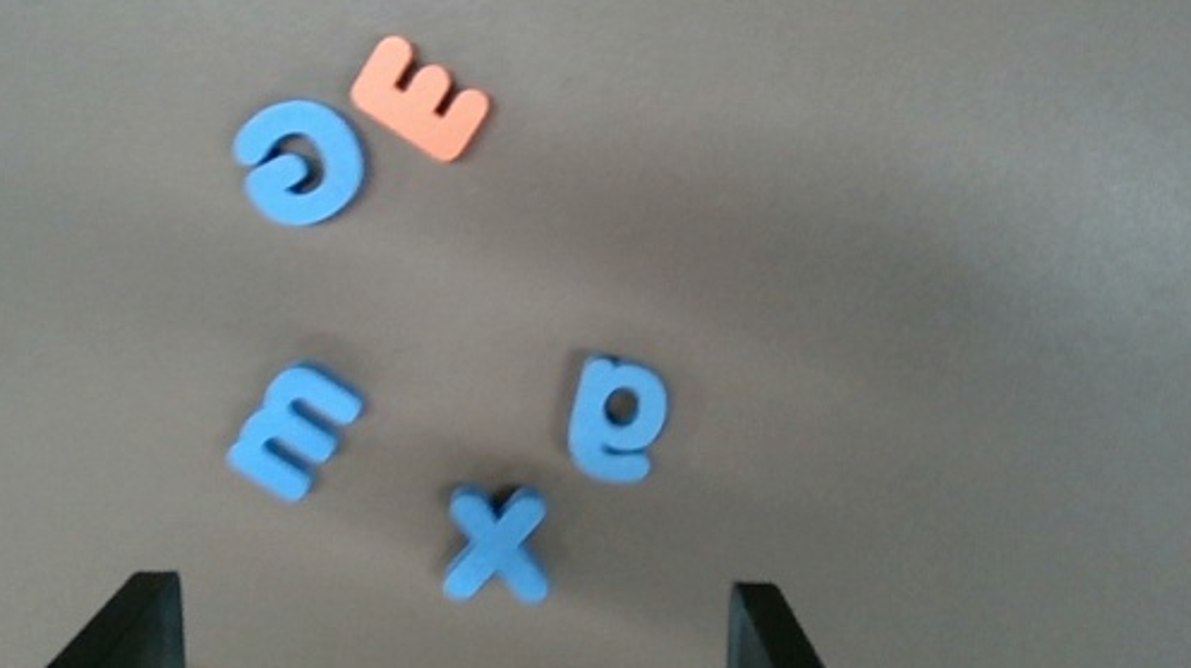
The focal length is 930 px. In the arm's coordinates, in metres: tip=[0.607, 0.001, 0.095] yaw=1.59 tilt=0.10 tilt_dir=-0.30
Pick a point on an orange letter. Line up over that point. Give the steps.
Orange letter: pixel (420, 108)
Spot straight below the gripper: (489, 432)
Error right in the picture ≈ -0.015 m
Error up in the picture ≈ 0.089 m
Picture right, in the arm's axes = (cos(yaw), sin(yaw)) = (cos(1.59), sin(1.59)) = (-0.019, 1.000)
Picture up, in the arm's axes = (-sin(yaw), cos(yaw)) = (-1.000, -0.019)
Move = error right × picture right + error up × picture up = -0.015 × (-0.019, 1.000) + 0.089 × (-1.000, -0.019) = (-0.089, -0.017) m
Target = tip + move = (0.607, 0.001) + (-0.089, -0.017) = (0.518, -0.016) m
Length of the move = √((-0.089)² + (-0.017)²) = 0.091 m
Lined up already (within 0.02 m)? 0.091 ≥ 0.02, so no
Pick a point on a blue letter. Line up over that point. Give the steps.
Blue letter: pixel (276, 180)
Spot straight below the gripper: (489, 432)
Error right in the picture ≈ -0.054 m
Error up in the picture ≈ 0.072 m
Picture right, in the arm's axes = (cos(yaw), sin(yaw)) = (cos(1.59), sin(1.59)) = (-0.019, 1.000)
Picture up, in the arm's axes = (-sin(yaw), cos(yaw)) = (-1.000, -0.019)
Move = error right × picture right + error up × picture up = -0.054 × (-0.019, 1.000) + 0.072 × (-1.000, -0.019) = (-0.071, -0.055) m
Target = tip + move = (0.607, 0.001) + (-0.071, -0.055) = (0.536, -0.054) m
Length of the move = √((-0.071)² + (-0.055)²) = 0.090 m
Lined up already (within 0.02 m)? 0.090 ≥ 0.02, so no
